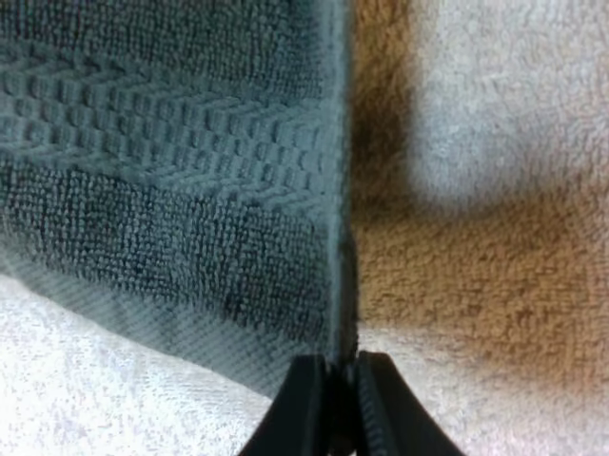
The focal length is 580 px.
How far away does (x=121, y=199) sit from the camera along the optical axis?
0.16 meters

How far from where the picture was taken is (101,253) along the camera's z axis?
162 mm

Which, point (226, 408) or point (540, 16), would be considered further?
point (226, 408)

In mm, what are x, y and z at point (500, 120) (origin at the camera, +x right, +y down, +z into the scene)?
(50, -31, 155)

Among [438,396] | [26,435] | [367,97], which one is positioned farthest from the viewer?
[26,435]

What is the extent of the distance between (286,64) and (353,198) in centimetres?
3.6

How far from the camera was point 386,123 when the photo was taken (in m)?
0.15

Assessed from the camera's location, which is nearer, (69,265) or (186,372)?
(69,265)

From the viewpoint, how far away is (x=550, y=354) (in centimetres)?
16.8

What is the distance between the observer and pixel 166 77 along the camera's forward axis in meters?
0.15

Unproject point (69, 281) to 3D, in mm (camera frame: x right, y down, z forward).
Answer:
(-69, 13, 167)

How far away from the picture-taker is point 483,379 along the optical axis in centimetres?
17.7

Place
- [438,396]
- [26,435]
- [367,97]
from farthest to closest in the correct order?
[26,435] > [438,396] > [367,97]

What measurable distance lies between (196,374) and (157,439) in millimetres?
38

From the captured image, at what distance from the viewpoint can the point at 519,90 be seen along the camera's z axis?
151 millimetres

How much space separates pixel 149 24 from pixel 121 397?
14.5 cm

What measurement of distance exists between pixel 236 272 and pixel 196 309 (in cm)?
1.8

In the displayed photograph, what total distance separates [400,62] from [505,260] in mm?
62

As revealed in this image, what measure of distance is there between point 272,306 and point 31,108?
8.1 cm

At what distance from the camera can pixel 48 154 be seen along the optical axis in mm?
156

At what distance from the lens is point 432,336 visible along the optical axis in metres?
0.18

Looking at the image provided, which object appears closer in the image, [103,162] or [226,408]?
[103,162]

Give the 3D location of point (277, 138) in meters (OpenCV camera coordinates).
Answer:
(-0.008, -0.024, 0.143)
